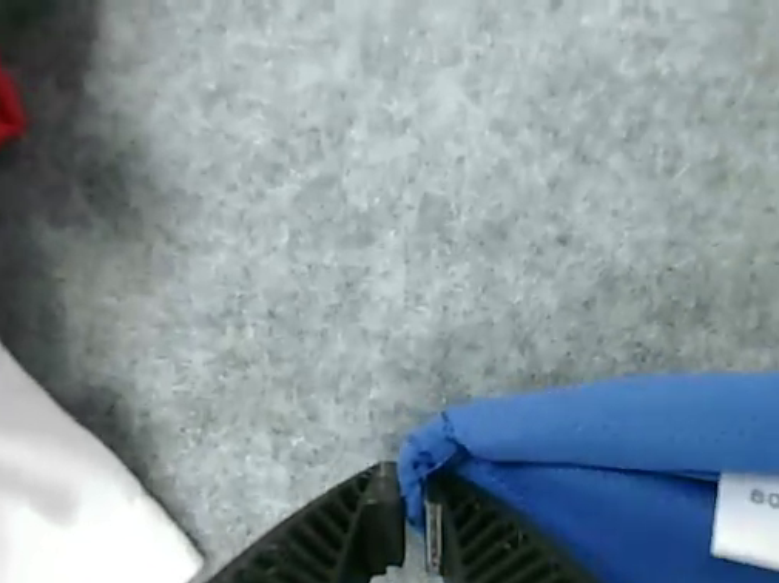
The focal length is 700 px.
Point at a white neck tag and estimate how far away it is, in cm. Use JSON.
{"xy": [765, 522], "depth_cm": 11.0}
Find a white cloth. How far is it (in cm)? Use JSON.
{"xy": [33, 509], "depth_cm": 12.9}
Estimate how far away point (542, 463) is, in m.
0.12
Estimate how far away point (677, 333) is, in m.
0.12
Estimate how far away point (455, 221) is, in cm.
12.1
